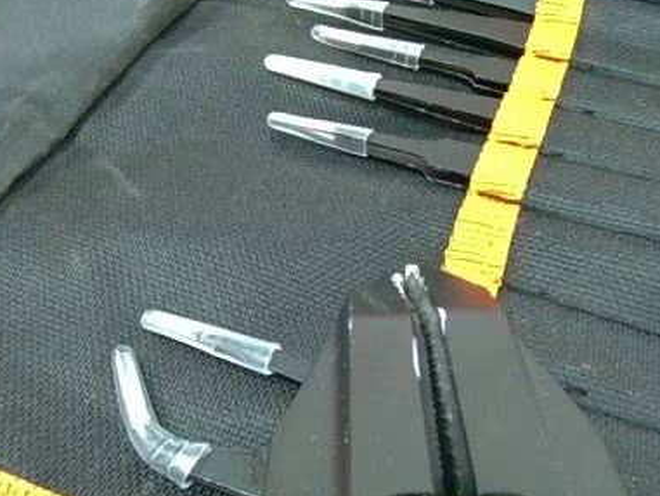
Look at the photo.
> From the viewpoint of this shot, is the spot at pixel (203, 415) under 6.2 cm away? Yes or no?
No.
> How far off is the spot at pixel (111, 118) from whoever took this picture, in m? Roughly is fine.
0.15 m.
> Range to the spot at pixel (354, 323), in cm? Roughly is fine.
8 cm.
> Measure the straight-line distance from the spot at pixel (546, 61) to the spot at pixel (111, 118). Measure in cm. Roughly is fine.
10 cm.
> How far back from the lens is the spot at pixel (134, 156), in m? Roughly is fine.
0.14 m.
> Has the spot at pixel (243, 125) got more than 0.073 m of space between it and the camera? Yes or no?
Yes.
